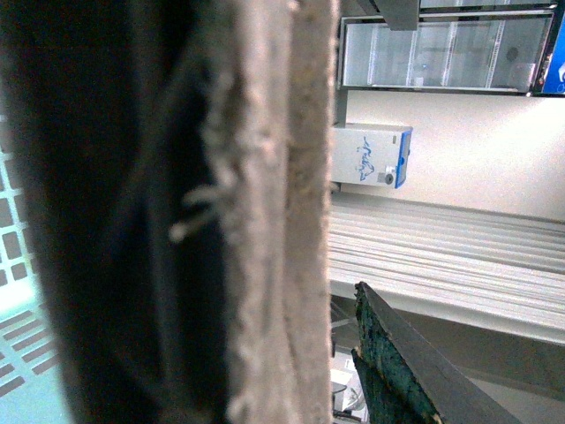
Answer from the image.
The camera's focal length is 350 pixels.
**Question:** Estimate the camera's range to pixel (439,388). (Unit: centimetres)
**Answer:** 6.4 centimeters.

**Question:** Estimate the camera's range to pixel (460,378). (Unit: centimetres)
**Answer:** 6.8 centimeters.

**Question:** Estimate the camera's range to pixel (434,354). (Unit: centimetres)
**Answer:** 7.3 centimeters.

